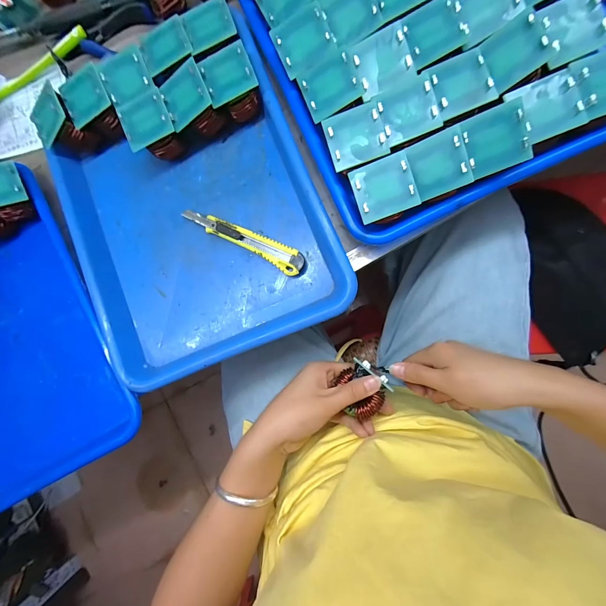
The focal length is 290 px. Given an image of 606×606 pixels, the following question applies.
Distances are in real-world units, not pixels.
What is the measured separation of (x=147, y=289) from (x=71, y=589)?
156.3cm

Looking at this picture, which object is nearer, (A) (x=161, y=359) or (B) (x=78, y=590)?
(A) (x=161, y=359)

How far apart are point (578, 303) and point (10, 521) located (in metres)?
1.789

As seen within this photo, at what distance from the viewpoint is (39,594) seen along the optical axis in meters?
1.011

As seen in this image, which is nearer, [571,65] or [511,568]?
[511,568]

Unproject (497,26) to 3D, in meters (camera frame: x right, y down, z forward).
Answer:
(0.155, -0.220, 0.232)

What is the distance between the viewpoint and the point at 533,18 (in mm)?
219

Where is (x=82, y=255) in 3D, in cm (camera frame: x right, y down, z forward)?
(-22.4, -4.8, 29.7)

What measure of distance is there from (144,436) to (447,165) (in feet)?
4.277

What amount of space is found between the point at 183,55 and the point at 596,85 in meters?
0.346

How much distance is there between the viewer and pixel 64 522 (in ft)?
3.779

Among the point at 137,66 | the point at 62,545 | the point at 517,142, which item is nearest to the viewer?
the point at 517,142

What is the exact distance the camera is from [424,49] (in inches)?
9.42

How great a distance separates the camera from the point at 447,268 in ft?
1.185

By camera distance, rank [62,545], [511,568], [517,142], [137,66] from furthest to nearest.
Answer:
1. [62,545]
2. [137,66]
3. [517,142]
4. [511,568]

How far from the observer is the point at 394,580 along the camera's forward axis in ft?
0.464

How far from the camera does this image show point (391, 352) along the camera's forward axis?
0.432 metres

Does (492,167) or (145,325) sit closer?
(492,167)

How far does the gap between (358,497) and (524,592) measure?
8.4cm

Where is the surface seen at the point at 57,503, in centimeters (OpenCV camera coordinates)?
(-98.8, 80.8, 117.5)

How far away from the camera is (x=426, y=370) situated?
0.264 metres

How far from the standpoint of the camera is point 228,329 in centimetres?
30.0

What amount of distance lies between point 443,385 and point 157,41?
1.362 ft
